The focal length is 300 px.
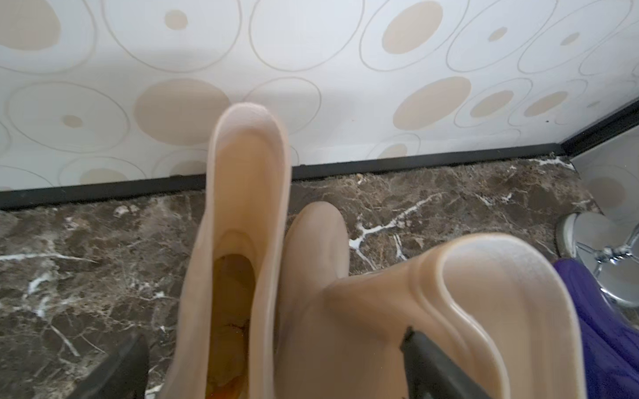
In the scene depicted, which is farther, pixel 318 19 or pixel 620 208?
pixel 620 208

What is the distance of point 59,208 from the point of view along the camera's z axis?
0.310 meters

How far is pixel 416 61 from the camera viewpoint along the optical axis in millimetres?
351

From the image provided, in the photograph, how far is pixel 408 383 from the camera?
0.330 ft

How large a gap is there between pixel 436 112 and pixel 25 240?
0.555 m

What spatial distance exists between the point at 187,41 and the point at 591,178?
81.3cm

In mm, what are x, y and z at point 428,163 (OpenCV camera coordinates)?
(185, -61, 552)

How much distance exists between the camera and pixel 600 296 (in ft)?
1.599

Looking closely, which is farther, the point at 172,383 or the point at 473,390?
the point at 172,383

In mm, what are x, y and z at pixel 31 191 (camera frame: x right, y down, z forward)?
(-357, -8, 317)

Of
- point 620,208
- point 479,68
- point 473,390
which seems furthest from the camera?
point 620,208

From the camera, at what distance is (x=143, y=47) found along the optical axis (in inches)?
8.80

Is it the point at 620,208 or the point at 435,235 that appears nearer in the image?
the point at 435,235

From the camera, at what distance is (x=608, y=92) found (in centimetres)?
55.0

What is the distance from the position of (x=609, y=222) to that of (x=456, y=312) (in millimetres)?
631

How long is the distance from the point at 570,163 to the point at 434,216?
35.6 cm

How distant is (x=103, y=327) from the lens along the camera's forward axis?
0.289m

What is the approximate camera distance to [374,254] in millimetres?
432

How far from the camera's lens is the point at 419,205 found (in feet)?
1.609

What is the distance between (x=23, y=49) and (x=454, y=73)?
0.442 metres

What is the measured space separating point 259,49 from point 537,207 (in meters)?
0.542

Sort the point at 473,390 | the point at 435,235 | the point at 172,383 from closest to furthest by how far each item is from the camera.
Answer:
the point at 473,390, the point at 172,383, the point at 435,235

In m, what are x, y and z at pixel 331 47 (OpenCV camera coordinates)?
(0.011, -0.142, 0.292)
